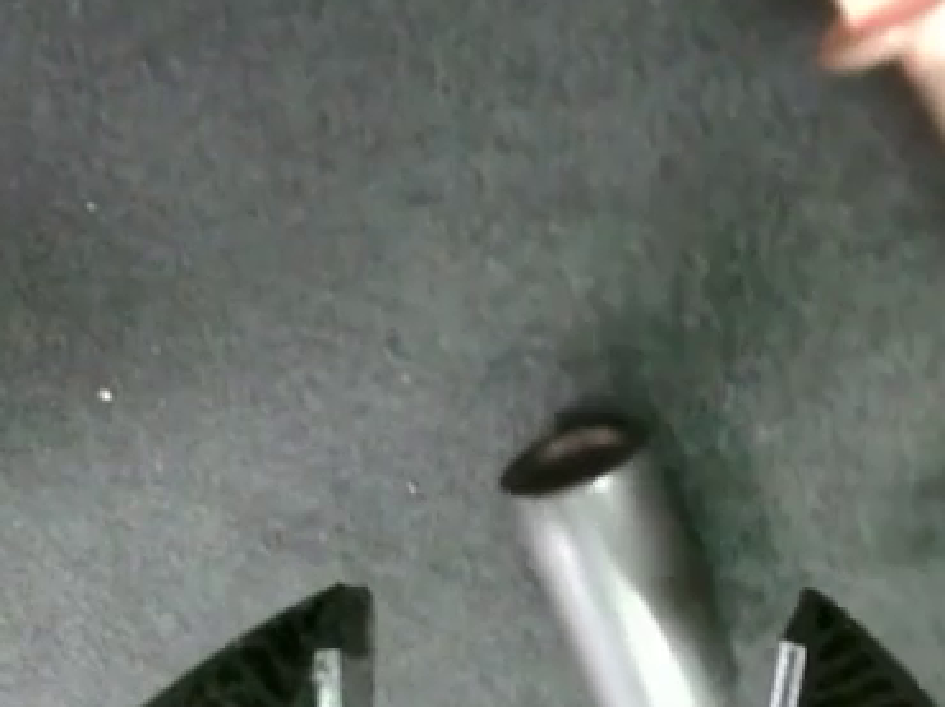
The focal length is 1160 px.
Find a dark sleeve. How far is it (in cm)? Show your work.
Pixel: (614, 578)
Edges: (553, 604), (701, 542)
Apparent size = √((701 - 553)² + (604 - 542)²) = 160 px
Real size ≈ 2.2 cm
Distance = focal length × real size / apparent size = 1160 × 2.2 / 160 = 15.9 cm
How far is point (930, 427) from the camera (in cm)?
13.9
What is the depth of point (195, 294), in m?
0.159
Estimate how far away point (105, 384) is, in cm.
17.0
